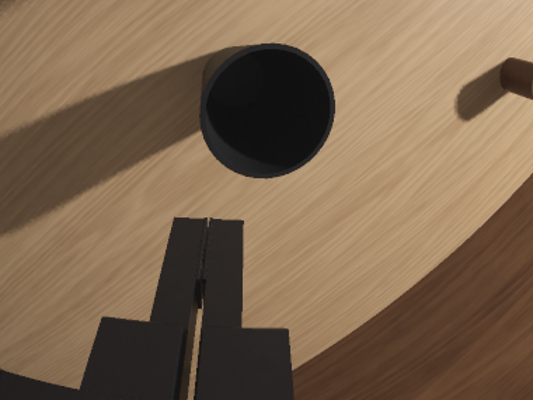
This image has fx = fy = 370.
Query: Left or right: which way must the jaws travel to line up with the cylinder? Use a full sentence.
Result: In this image, the cylinder sits on the gripper's right.
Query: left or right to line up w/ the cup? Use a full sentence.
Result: Horizontally, the cup is offset from the gripper to the right.
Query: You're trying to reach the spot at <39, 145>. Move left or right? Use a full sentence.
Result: To line up with the spot at <39, 145>, the gripper must shift left.
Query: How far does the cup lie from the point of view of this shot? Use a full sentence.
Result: The cup is at a depth of 281mm.
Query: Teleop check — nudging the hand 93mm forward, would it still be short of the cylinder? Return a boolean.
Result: True
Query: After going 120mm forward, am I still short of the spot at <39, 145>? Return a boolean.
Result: True
